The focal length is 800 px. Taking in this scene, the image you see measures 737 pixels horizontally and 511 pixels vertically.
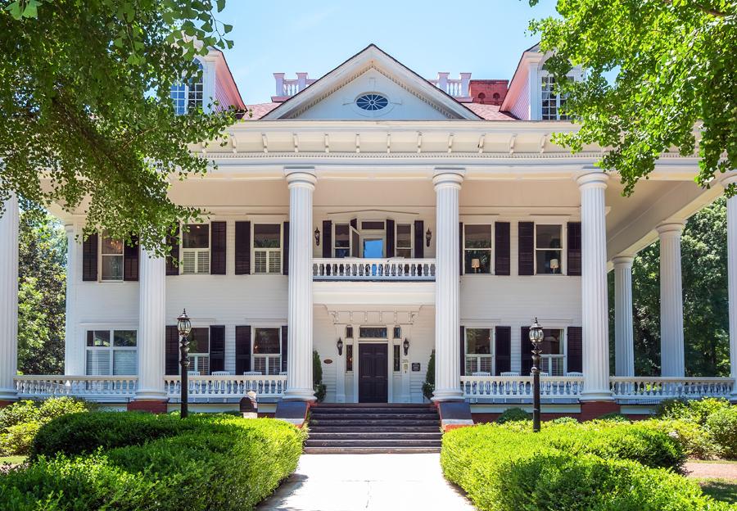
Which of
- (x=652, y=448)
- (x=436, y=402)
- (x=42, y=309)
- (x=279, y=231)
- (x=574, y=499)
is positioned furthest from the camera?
(x=42, y=309)

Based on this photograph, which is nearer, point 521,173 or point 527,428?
point 527,428

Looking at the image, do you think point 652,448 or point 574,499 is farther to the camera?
point 652,448

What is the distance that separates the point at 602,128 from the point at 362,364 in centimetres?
1483

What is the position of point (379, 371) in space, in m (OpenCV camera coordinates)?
(0.37, 3.92, 27.16)

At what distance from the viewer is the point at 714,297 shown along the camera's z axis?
4138cm

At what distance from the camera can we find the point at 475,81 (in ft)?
111

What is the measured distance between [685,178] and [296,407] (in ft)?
43.3

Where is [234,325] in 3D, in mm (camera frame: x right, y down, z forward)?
(-4507, 2357, 27016)

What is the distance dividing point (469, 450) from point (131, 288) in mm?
17073

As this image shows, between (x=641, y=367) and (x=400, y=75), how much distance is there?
27273 mm

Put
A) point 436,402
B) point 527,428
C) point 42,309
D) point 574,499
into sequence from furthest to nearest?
point 42,309
point 436,402
point 527,428
point 574,499

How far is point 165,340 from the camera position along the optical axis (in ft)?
85.8

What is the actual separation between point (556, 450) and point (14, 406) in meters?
16.3

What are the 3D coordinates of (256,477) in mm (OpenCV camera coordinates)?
(-1641, 3252, 11781)

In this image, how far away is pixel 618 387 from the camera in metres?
24.0

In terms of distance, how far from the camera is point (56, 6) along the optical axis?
984 cm

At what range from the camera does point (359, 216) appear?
2736cm

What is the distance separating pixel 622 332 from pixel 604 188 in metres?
8.67

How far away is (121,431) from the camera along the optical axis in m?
13.2

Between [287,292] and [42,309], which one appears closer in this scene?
[287,292]

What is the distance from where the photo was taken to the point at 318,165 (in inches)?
940

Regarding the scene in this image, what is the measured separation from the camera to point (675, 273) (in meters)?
27.6
